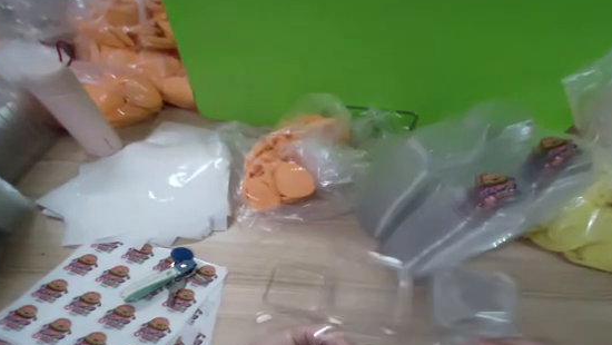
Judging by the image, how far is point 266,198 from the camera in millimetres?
490

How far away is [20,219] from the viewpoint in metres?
0.471

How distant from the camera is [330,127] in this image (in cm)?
47.6

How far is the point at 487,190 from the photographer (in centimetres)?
30.7

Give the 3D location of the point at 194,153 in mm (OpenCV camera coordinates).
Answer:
(-170, -34, 580)

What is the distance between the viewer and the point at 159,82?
646mm

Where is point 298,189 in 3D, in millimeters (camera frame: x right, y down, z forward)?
(-10, 31, 474)

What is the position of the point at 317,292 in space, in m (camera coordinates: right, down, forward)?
(0.014, 0.189, 0.394)

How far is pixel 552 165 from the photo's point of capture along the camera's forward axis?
34.2 cm

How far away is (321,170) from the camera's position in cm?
45.9

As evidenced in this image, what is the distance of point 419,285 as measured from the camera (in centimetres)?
38.8

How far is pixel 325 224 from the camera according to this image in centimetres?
47.4
